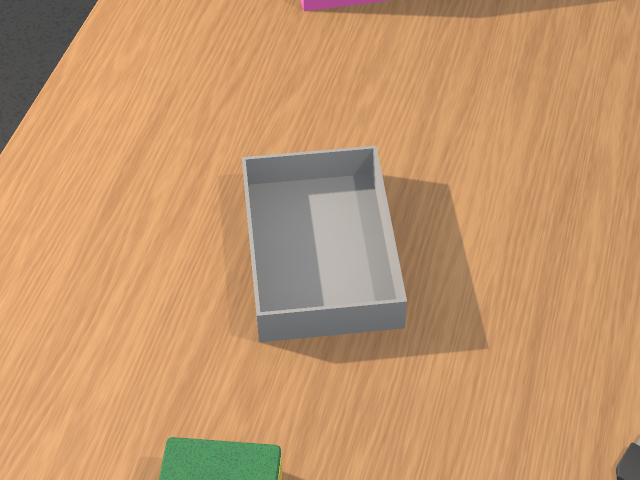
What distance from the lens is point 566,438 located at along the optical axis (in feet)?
2.286

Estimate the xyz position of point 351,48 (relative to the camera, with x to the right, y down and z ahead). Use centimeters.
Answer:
(2.5, -15.1, 92.0)

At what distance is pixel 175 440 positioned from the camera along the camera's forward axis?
664 mm

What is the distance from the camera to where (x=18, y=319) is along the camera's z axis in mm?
756

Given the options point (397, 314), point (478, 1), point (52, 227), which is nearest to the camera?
point (397, 314)

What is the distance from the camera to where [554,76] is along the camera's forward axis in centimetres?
89.7

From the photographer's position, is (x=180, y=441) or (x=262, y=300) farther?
(x=262, y=300)

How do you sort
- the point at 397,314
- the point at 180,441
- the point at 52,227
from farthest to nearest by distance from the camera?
the point at 52,227
the point at 397,314
the point at 180,441

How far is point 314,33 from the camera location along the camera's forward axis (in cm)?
93.2

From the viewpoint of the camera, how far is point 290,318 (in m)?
0.726

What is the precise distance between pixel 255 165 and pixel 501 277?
0.186m

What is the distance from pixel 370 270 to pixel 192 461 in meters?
0.190

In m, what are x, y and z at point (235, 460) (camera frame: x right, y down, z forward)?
(-0.047, 0.124, 0.655)

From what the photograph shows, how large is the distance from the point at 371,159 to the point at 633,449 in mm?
269

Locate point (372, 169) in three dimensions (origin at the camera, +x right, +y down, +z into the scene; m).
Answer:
(0.037, -0.050, 0.827)

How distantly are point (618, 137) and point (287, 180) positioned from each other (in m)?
0.246

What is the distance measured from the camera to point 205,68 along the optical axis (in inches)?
35.70

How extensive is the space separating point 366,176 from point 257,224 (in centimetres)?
8.8

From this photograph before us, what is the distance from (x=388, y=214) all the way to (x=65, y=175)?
0.783ft

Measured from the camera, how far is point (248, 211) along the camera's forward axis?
0.775 metres

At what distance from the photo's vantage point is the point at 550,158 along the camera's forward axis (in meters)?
0.842

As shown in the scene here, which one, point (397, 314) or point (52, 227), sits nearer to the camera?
point (397, 314)

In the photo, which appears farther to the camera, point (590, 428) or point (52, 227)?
point (52, 227)
